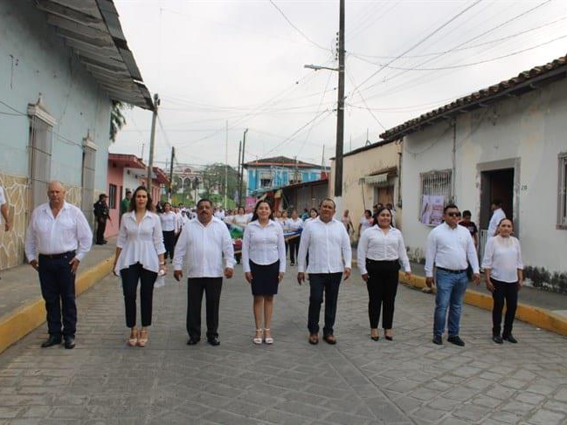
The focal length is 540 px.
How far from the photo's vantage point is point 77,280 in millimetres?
9181

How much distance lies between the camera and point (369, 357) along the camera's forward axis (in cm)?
581

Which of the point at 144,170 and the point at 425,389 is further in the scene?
the point at 144,170

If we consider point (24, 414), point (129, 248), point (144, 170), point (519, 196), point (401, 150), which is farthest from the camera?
point (144, 170)

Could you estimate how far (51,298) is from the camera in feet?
18.8

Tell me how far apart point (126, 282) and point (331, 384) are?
8.35 feet

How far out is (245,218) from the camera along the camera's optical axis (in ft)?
50.1

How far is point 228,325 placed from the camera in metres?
7.17

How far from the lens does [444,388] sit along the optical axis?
4.79m

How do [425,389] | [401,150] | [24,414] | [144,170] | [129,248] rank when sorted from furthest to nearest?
1. [144,170]
2. [401,150]
3. [129,248]
4. [425,389]
5. [24,414]

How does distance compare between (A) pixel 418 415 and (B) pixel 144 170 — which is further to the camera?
(B) pixel 144 170

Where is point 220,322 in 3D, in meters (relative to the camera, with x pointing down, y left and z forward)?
(1.51, 0.86, 7.38)

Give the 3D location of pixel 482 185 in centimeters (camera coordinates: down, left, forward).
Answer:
(-64, -470, 1270)

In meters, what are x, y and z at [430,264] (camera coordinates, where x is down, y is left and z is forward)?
(0.66, -1.84, 6.73)

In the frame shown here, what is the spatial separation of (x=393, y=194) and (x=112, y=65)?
9977 millimetres

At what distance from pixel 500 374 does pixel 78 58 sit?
13.1 meters

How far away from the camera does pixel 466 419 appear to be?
13.4 ft

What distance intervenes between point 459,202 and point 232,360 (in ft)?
31.9

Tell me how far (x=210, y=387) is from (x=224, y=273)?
7.37 ft

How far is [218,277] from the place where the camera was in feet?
20.2

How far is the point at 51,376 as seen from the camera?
482cm

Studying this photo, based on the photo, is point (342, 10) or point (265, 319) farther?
point (342, 10)

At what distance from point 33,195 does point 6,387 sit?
25.4 feet
